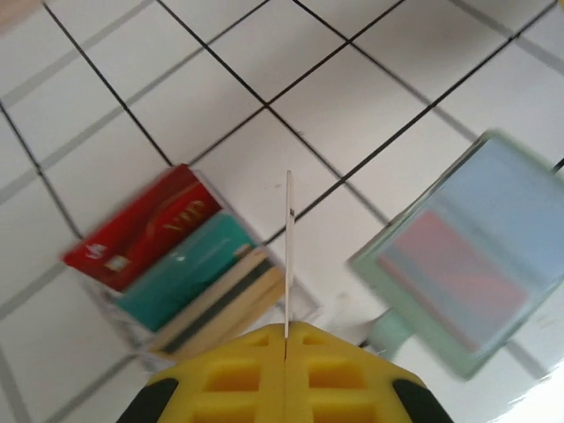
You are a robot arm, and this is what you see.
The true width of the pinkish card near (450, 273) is 0.06m.
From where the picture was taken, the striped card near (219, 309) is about 0.22m away.
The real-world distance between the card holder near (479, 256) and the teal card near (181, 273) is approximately 0.20m.
